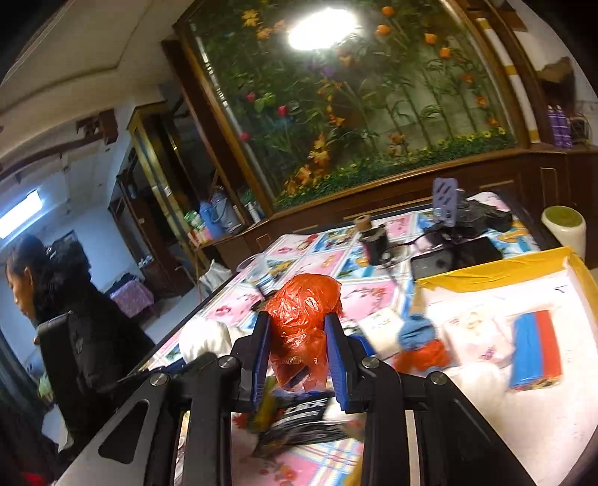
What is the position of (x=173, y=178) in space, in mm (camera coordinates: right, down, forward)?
(-1314, -862, 2133)

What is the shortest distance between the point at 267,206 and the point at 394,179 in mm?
958

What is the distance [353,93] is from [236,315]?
1.286 meters

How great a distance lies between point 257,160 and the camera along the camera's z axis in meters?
1.606

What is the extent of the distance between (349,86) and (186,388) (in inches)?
56.79

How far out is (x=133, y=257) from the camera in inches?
156.44

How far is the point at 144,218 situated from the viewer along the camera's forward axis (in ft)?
10.880

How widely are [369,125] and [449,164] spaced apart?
50.6 cm

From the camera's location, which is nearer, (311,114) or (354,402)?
(354,402)

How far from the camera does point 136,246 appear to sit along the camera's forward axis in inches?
150.65

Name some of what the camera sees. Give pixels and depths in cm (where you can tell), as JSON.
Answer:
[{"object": "crumpled orange plastic bag", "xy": [305, 318], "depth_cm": 11.7}, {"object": "blue-and-red folded pack", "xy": [536, 348]}, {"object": "pale printed packet", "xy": [473, 335], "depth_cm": 16.1}]

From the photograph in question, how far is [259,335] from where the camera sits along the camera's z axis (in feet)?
0.312

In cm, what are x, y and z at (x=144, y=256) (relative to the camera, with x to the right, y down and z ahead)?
(-297.0, -3.6, 383.6)

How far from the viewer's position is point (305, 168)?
4.687ft

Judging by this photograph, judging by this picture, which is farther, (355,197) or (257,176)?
(257,176)

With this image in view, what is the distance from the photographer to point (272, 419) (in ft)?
0.631

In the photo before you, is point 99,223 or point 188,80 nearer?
point 188,80

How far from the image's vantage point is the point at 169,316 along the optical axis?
2.896 m
